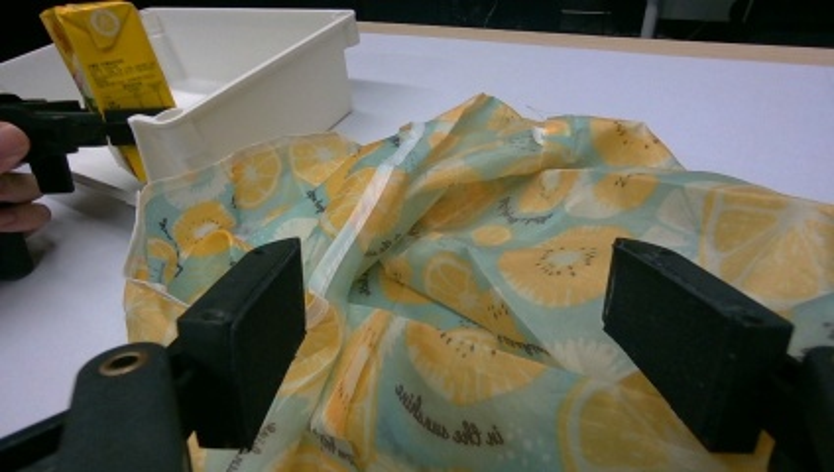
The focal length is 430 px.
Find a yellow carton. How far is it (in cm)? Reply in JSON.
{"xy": [97, 30], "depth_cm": 25.6}
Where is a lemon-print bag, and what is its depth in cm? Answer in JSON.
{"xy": [461, 372], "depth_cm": 11.6}
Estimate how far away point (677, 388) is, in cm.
7.6
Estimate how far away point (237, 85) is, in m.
0.268
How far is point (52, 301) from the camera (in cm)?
25.9
